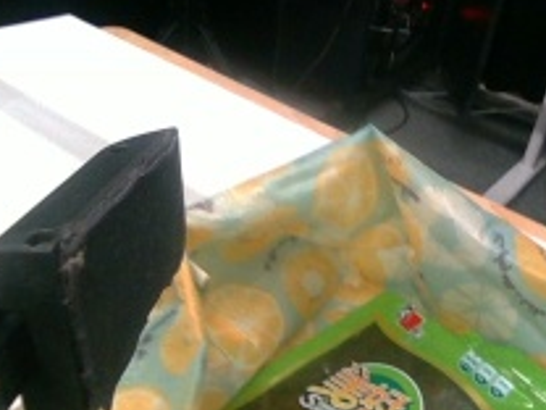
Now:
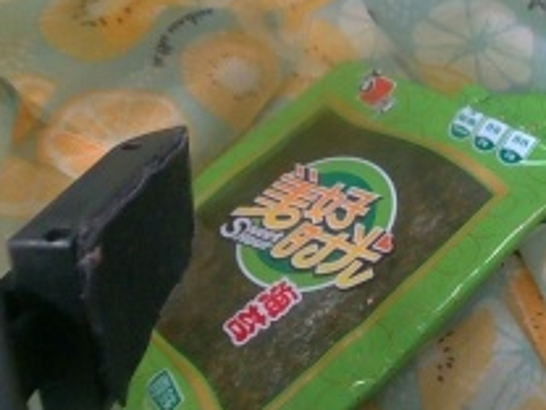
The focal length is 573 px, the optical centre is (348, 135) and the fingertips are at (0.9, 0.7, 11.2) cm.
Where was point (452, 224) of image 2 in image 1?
out of view
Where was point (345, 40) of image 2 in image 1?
[379, 264]
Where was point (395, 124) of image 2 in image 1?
[423, 350]
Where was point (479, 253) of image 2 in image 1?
out of view
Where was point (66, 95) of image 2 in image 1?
[213, 283]
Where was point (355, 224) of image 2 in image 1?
out of view
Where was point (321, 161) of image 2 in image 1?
[371, 364]
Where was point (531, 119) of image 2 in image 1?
[509, 367]
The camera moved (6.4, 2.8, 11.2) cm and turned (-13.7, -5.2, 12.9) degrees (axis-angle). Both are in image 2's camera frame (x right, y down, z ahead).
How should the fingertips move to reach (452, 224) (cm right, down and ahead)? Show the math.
Match in image 1: out of view, so can't triangulate
Depth by eye: about 15.2 cm
Right of the camera = (x - centre x) * depth / focal length = (452 - 348) * 15.2 / 573 = 2.8 cm
Down from the camera = (y - centre y) * depth / focal length = (224 - 135) * 15.2 / 573 = 2.4 cm
Offset = (right, down, depth) - fingertips = (2.8, 2.4, 15.2) - (0.9, 0.7, 11.2) = (1.9, 1.7, 4.0) cm
Would the fingertips close on that exact spot? no
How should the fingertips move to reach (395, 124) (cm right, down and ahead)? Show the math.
Match in image 1: (423, 350)
Lens distortion: small
Corrected for the turn = (423, 350) rotated by (13.7, 5.2, -12.9) degrees = (501, 181)
Parallax in x = 501 - 395 = 106 px
Pixels from centre = 501 - 348 = 153 px
Depth = (focal length * move right - pixels from centre * move ahead) / parallax = (573 * 6.4 - 153 * 11.2) / 106 = (3667.2 - 1713.6) / 106 = 1953.6 / 106 = 18.4 cm
Right of the camera = (x - centre x) * depth / focal length = (395 - 348) * 18.4 / 573 = 1.5 cm
Down from the camera = (y - centre y) * depth / focal length = (124 - 135) * 18.4 / 573 = -0.4 cm
Offset = (right, down, depth) - fingertips = (1.5, -0.4, 18.4) - (0.9, 0.7, 11.2) = (0.6, -1.1, 7.2) cm
Would the fingertips close on that exact spot? no
